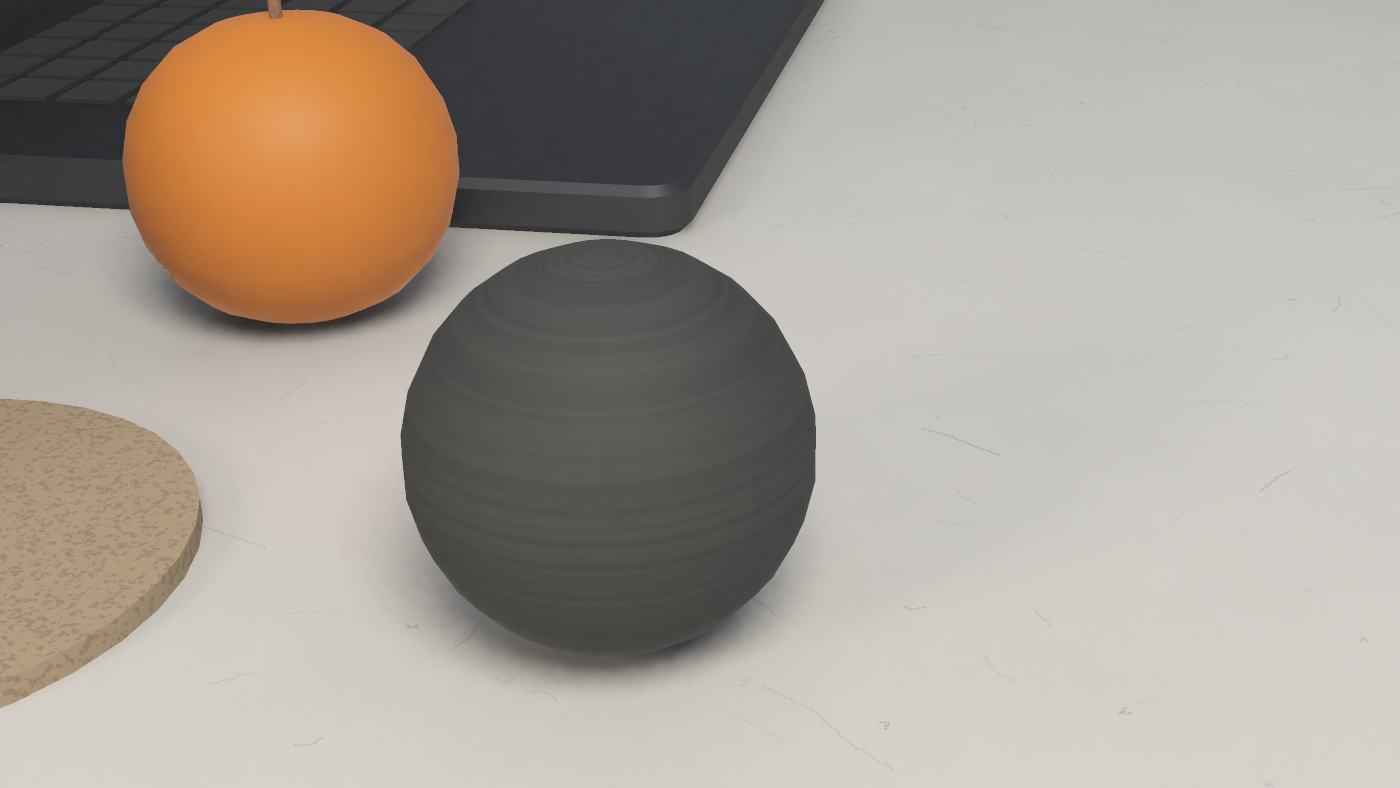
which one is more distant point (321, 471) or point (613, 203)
point (613, 203)
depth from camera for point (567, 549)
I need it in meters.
0.230 m
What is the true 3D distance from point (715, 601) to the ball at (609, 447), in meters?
0.028 m
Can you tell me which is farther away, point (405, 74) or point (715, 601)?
point (405, 74)
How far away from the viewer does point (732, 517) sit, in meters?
0.234 m
